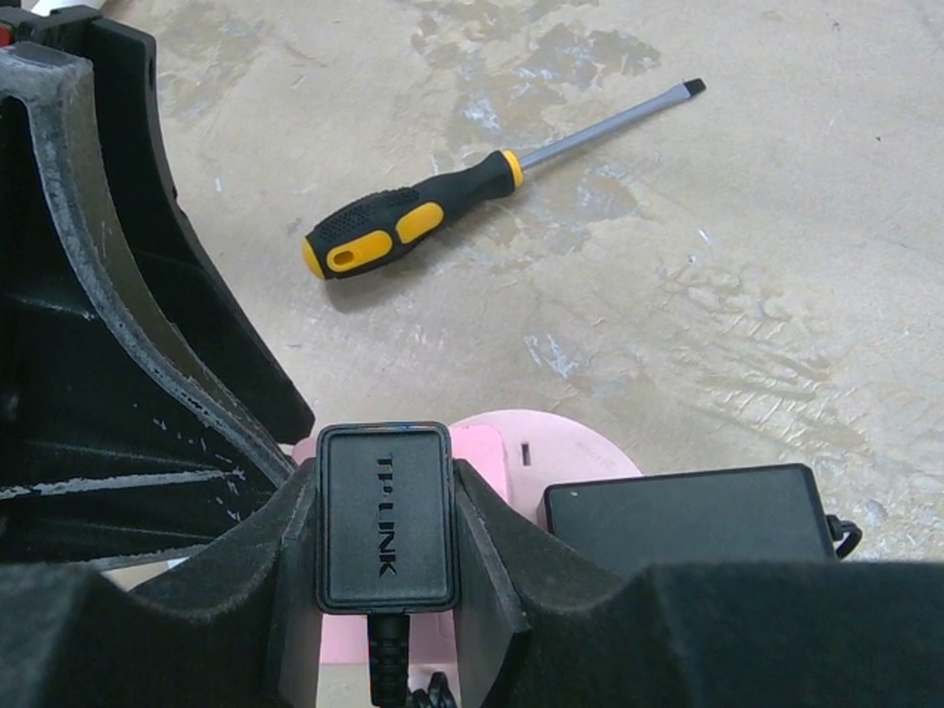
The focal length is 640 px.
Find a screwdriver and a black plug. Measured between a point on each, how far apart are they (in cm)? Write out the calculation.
Screwdriver: at (378, 227), depth ≈ 26.9 cm
Black plug: at (387, 559), depth ≈ 11.4 cm
Offset across the image ≈ 9.2 cm
Depth offset = 26.9 − 11.4 = 15.5 cm
Distance = √(offset across the image² + depth offset²) = √(9.2² + 15.5²) = 18.0 cm
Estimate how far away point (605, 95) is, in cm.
30.5
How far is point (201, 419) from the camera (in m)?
0.135
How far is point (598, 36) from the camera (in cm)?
31.8
